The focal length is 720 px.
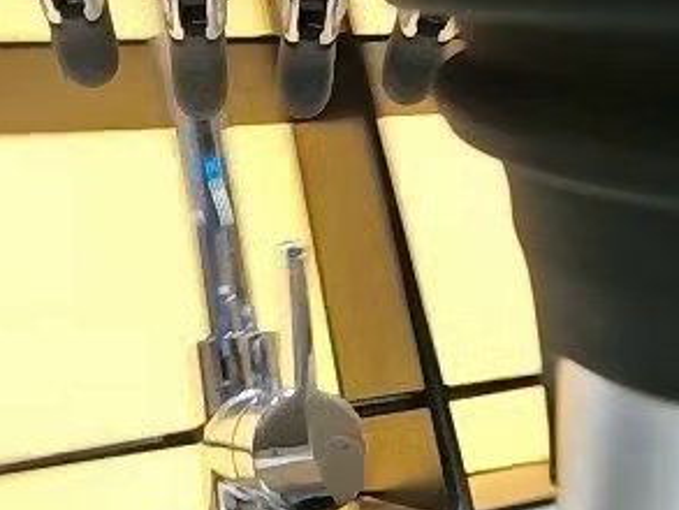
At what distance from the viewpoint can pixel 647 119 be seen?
0.213ft

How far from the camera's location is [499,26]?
7.0 centimetres

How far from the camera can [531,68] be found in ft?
0.231

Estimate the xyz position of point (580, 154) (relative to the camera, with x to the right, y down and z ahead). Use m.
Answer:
(0.022, -0.009, 0.070)

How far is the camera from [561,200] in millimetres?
76

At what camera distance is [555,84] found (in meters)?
0.070

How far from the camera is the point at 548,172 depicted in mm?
74

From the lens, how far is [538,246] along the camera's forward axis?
8.3 cm

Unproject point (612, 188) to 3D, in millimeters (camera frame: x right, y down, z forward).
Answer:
(24, -6, 70)

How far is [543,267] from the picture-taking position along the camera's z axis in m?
0.085

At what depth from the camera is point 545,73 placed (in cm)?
7.0
